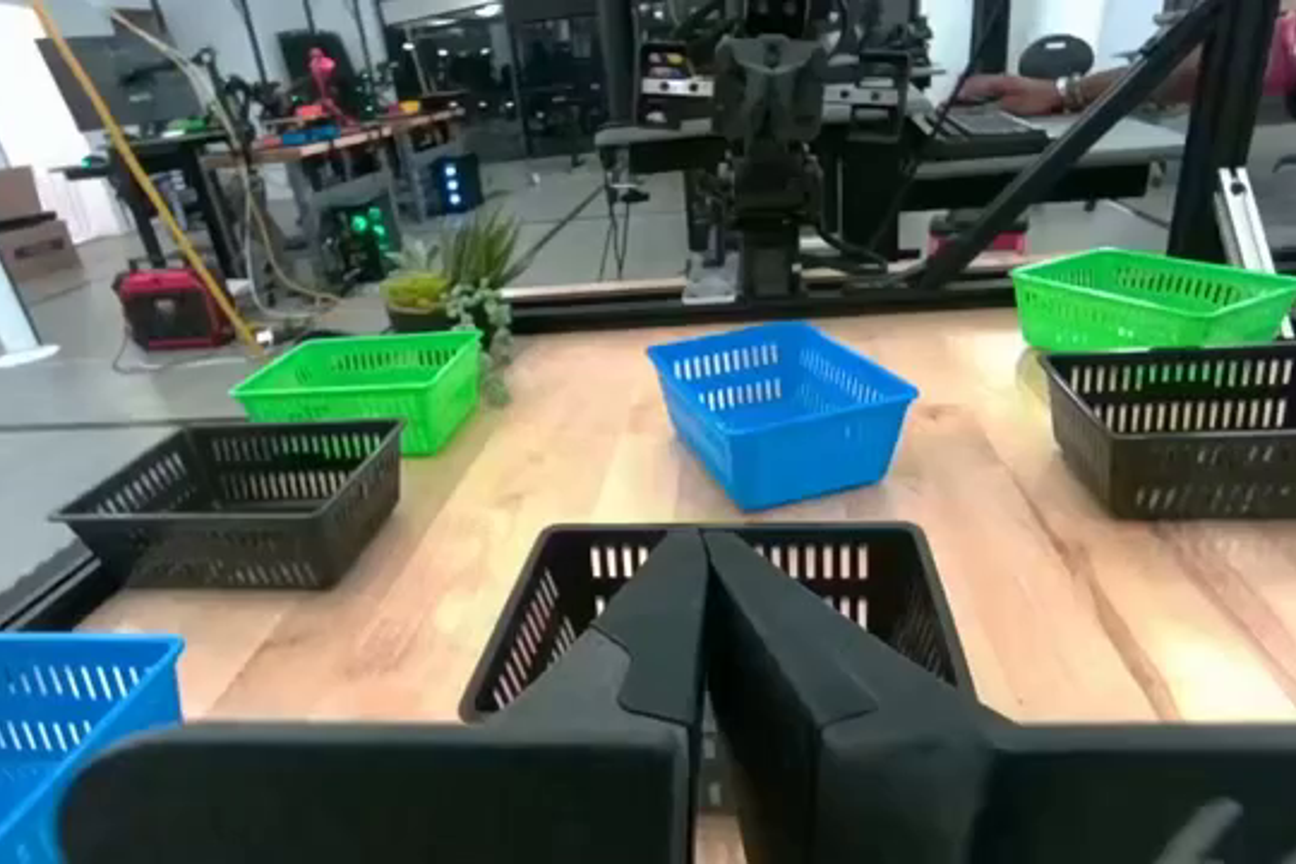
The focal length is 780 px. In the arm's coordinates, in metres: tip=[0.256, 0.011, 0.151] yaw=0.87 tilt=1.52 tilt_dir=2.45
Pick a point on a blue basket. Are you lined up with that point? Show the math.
Blue basket: at (802, 440)
Where the gripper would land, going straight down: below the image
Offset right in the image: about 0.064 m
Offset up in the image: about 0.283 m
Image right, in the arm's axes = (cos(yaw), sin(yaw)) = (cos(0.87), sin(0.87)) = (0.645, 0.764)
Image up, in the arm's axes = (-sin(yaw), cos(yaw)) = (-0.764, 0.645)
Move = offset right * image right + offset up * image up = 0.064 * (0.645, 0.764) + 0.283 * (-0.764, 0.645) = (-0.175, 0.231) m
New position = tip + move = (0.256, 0.011) + (-0.175, 0.231) = (0.081, 0.242) m
Distance to move = sqrt((-0.175)^2 + 0.231^2) = 0.290 m
Lined up (within 0.02 m)? 0.290 >= 0.02, so no
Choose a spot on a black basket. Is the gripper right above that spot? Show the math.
Black basket: at (253, 476)
Where the gripper would land, going straight down: below the image
Offset right in the image: about -0.262 m
Offset up in the image: about 0.334 m
Image right, in the arm's axes = (cos(yaw), sin(yaw)) = (cos(0.87), sin(0.87)) = (0.645, 0.764)
Image up, in the arm's axes = (-sin(yaw), cos(yaw)) = (-0.764, 0.645)
Move = offset right * image right + offset up * image up = -0.262 * (0.645, 0.764) + 0.334 * (-0.764, 0.645) = (-0.424, 0.015) m
New position = tip + move = (0.256, 0.011) + (-0.424, 0.015) = (-0.168, 0.026) m
Distance to move = sqrt((-0.424)^2 + 0.015^2) = 0.424 m
Lined up (within 0.02 m)? 0.424 >= 0.02, so no
